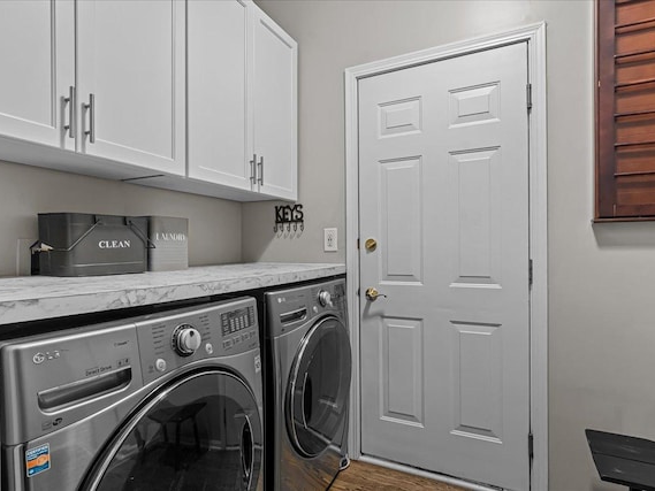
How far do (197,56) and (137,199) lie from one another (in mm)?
686

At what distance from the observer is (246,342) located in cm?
117

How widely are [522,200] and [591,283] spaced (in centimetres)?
44

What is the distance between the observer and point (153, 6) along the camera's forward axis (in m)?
1.42

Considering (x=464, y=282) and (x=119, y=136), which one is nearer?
(x=119, y=136)

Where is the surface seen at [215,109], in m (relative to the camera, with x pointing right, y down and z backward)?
(-0.48, -0.59, -1.71)

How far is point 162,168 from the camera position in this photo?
1.48 meters

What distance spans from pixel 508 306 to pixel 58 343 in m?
1.65

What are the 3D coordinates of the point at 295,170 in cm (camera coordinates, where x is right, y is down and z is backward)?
(-18, -43, -225)

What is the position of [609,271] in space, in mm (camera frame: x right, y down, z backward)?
(1137, 107, -1557)

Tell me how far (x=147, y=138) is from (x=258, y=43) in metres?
0.88

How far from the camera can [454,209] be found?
1.85 m

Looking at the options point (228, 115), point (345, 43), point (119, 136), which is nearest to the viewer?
point (119, 136)

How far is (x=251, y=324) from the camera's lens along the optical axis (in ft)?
3.97

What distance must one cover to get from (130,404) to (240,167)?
1.25m

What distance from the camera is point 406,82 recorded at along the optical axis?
1.96m

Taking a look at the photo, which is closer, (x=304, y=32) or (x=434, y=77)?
(x=434, y=77)

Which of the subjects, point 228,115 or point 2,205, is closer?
point 2,205

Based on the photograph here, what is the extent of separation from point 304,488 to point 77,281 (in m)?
1.09

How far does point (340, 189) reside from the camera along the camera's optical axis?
7.05 feet

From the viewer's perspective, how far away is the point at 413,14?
195 centimetres

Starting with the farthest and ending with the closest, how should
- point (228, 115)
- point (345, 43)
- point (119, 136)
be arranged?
point (345, 43), point (228, 115), point (119, 136)

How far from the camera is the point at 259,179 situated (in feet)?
6.47
